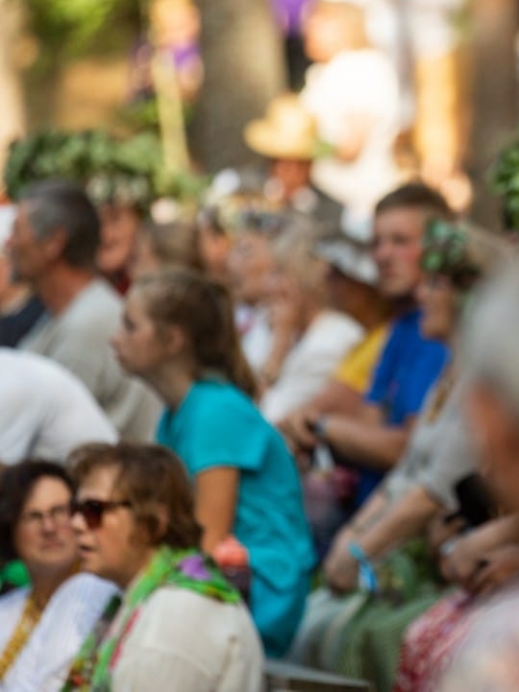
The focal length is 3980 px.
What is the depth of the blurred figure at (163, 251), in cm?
1912.5
